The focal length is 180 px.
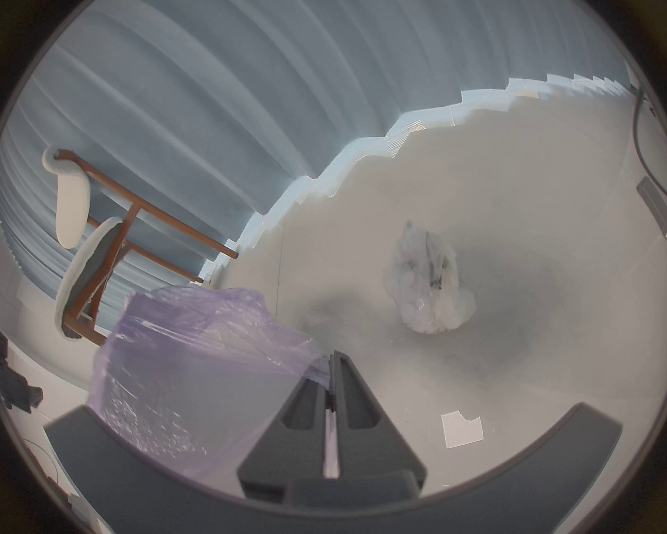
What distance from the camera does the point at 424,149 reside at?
0.34 m

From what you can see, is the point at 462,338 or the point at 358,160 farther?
the point at 358,160

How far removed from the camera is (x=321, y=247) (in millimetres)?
377

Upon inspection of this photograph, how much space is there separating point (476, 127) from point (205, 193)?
0.79 metres

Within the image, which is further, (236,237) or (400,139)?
(236,237)

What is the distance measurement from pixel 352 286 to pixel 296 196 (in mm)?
426

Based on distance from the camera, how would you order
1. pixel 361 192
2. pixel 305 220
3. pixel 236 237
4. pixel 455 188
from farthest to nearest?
pixel 236 237
pixel 305 220
pixel 361 192
pixel 455 188

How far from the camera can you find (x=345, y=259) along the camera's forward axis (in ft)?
1.06

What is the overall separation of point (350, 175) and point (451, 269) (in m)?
0.40

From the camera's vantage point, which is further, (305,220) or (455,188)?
(305,220)

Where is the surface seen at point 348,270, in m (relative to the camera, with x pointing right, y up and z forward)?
(0.026, -0.006, 0.308)

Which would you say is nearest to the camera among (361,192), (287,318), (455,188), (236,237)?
(455,188)

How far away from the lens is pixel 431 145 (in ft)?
1.10

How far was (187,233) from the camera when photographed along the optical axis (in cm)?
48.7

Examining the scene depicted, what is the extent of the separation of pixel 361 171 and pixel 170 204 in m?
0.63

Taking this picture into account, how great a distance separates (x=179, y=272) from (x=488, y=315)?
104.8 centimetres

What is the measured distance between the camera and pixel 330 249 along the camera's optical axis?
1.181ft

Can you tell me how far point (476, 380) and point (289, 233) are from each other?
49.0 centimetres

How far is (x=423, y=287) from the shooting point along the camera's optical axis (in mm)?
162

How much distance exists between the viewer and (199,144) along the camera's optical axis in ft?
1.12

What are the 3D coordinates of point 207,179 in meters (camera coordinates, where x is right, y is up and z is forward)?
(-0.409, 0.285, 0.479)

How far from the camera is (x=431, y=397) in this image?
0.515 feet

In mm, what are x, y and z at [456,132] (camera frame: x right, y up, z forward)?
(291, 318, 309)
